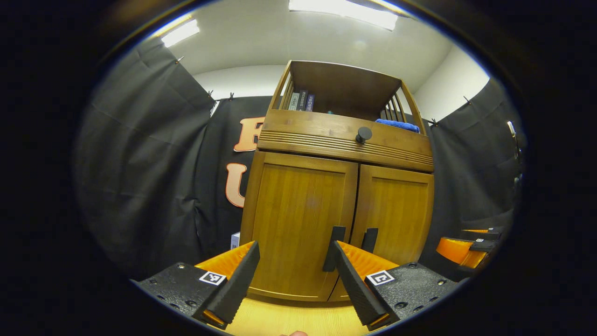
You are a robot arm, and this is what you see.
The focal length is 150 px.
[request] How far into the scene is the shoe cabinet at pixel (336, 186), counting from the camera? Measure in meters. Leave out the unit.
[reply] 0.334
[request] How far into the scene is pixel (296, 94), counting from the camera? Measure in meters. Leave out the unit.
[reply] 0.584
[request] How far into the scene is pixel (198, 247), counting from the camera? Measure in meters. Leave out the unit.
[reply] 0.685
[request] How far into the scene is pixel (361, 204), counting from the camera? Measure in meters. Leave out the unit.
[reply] 0.326
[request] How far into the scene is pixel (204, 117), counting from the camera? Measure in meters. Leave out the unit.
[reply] 0.888
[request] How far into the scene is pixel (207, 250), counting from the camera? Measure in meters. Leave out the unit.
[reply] 0.727
